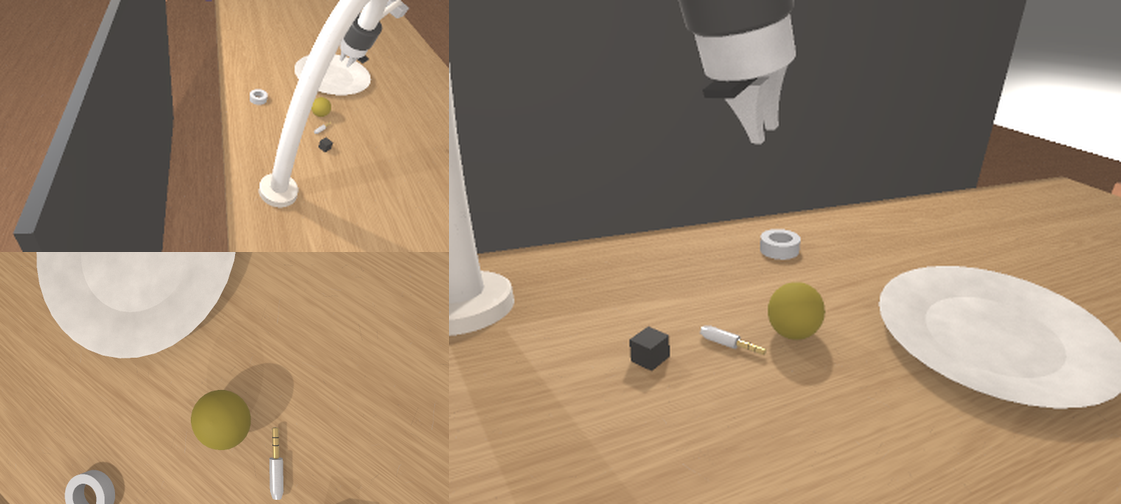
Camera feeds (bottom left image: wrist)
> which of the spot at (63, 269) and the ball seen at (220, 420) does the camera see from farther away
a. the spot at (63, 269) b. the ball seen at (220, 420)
a. the spot at (63, 269)
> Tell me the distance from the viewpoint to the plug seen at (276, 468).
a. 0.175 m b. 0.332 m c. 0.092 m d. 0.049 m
b. 0.332 m
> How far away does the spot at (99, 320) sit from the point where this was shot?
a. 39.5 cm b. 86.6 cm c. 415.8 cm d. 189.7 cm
a. 39.5 cm
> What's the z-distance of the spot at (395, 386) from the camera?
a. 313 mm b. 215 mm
a. 313 mm
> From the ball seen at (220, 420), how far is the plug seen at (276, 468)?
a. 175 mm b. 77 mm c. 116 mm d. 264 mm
b. 77 mm
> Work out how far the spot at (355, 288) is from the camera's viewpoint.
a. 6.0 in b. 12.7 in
b. 12.7 in
